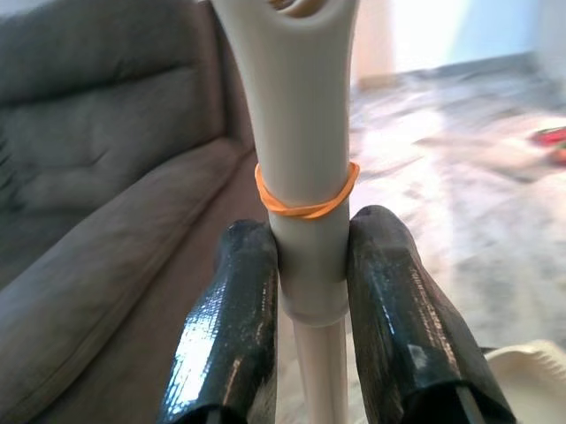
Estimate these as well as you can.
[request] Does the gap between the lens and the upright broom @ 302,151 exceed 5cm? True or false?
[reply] true
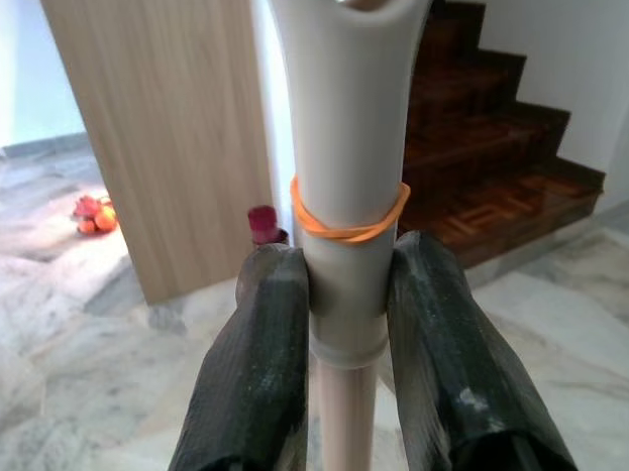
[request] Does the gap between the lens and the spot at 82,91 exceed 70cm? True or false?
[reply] true
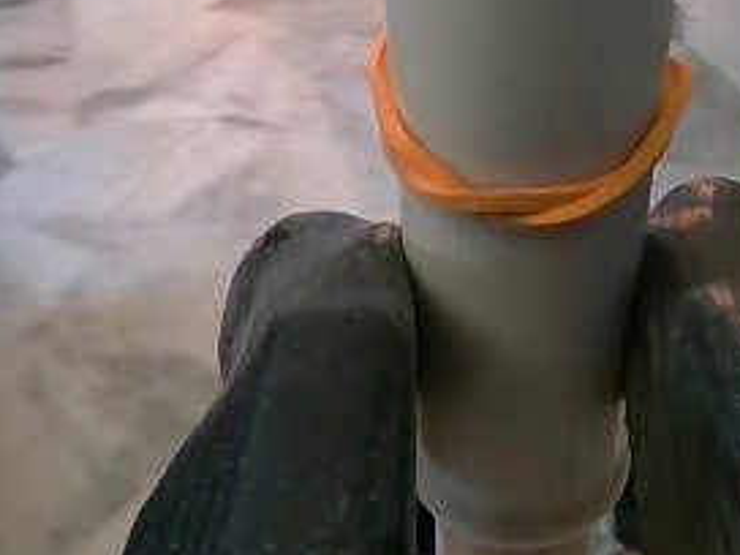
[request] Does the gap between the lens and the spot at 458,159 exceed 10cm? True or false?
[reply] false
